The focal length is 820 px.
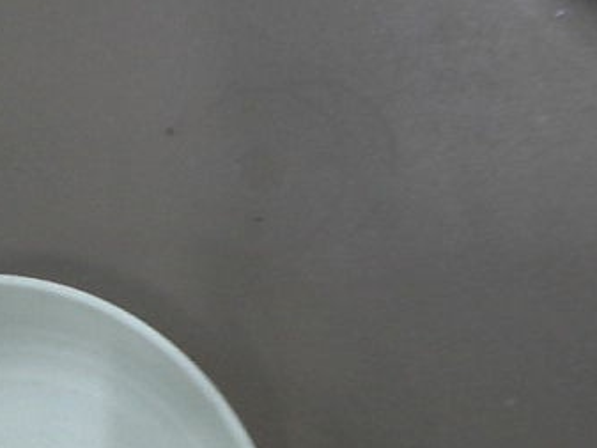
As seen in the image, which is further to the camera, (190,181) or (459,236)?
(190,181)

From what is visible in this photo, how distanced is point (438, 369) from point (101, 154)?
0.427ft

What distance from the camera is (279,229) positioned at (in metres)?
0.26

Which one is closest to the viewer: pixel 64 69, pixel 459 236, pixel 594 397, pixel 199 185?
pixel 594 397

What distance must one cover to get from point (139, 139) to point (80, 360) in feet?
0.24

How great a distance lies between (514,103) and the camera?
249 millimetres

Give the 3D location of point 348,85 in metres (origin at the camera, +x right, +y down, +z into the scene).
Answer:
(0.016, -0.044, 0.263)

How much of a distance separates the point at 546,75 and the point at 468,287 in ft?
0.23

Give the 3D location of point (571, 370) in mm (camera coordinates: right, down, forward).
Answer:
(76, 41, 223)

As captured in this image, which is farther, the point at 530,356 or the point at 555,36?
the point at 555,36

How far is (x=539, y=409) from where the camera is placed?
0.22 m

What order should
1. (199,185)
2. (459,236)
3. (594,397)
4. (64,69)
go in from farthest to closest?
(64,69) → (199,185) → (459,236) → (594,397)

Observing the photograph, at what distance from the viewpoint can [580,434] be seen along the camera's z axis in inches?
8.59

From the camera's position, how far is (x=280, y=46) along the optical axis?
27.2 cm

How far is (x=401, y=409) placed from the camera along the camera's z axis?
0.758 feet

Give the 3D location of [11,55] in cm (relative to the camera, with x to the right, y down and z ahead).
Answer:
(-9.9, -5.9, 29.4)

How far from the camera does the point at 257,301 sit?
0.25m

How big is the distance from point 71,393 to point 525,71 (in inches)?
6.69

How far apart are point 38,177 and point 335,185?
10.0cm

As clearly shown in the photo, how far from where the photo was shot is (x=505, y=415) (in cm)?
22.4

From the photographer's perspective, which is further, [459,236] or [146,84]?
[146,84]

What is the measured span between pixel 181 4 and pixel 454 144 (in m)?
0.11

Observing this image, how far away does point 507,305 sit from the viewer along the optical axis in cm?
23.2
